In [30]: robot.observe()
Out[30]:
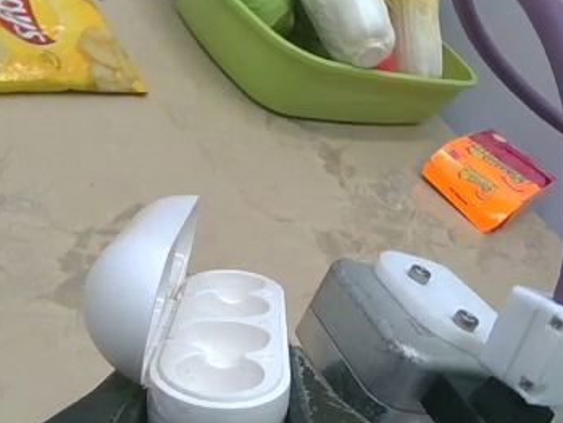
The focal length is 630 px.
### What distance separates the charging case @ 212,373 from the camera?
103mm

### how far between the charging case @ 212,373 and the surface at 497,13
851mm

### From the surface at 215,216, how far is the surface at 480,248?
304mm

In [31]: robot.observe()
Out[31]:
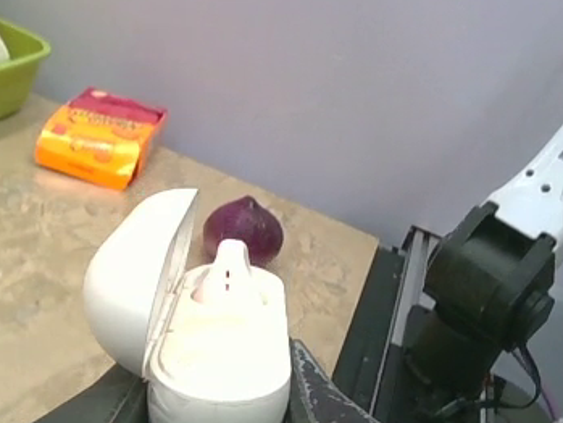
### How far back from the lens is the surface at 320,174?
795mm

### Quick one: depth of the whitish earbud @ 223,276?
125mm

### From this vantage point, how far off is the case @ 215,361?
103mm

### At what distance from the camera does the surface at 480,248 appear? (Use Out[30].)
645mm

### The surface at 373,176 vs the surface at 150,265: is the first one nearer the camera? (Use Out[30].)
no

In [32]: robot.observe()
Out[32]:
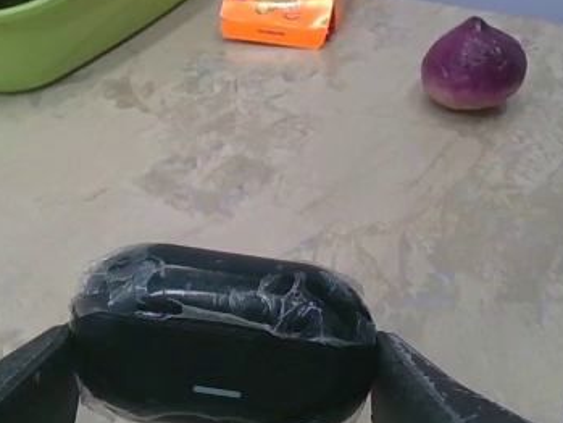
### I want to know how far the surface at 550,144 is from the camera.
459mm

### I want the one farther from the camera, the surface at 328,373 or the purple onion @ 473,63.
the purple onion @ 473,63

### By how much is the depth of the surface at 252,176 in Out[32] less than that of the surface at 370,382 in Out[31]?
72mm

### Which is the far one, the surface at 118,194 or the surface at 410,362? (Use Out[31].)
the surface at 118,194

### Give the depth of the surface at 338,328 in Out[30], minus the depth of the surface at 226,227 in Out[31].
-424mm

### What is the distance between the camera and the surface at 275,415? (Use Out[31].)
102mm

